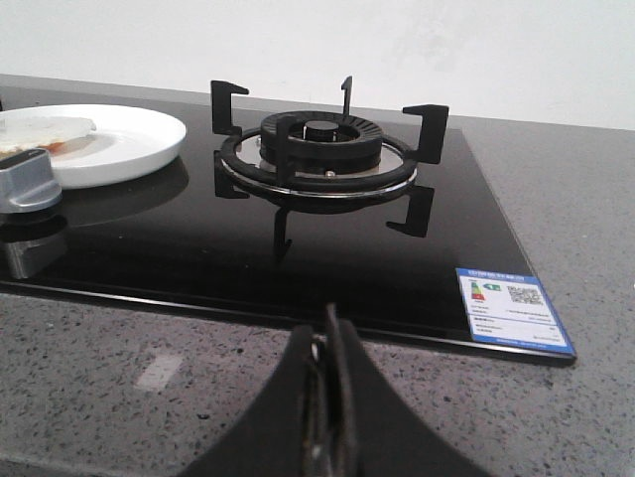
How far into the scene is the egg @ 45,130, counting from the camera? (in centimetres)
From the viewpoint of this photo, the egg @ 45,130 is 40.1 centimeters away.
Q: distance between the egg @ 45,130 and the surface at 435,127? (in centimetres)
The distance separating the egg @ 45,130 and the surface at 435,127 is roughly 32.1 centimeters.
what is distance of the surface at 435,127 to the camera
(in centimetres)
The range from the camera to the surface at 435,127 is 41.1 centimeters.
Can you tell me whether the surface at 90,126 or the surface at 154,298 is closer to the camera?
Between the surface at 90,126 and the surface at 154,298, the lens is nearest to the surface at 154,298.
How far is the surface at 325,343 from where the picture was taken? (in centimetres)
The z-distance from the camera to the surface at 325,343 is 10.3 centimeters.
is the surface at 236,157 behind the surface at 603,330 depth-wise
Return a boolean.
True
